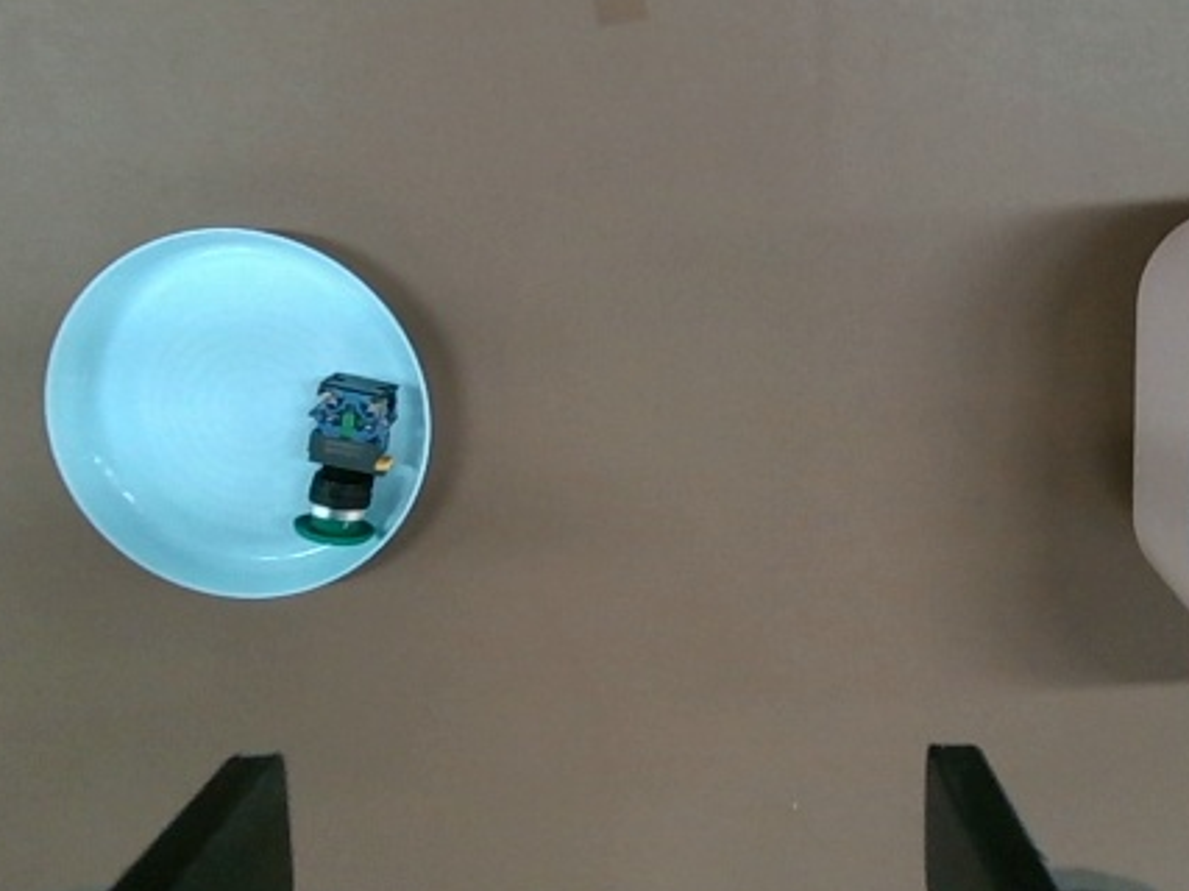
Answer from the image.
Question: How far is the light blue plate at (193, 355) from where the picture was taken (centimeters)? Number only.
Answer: 53.0

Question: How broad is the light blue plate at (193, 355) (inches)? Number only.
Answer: 7.3

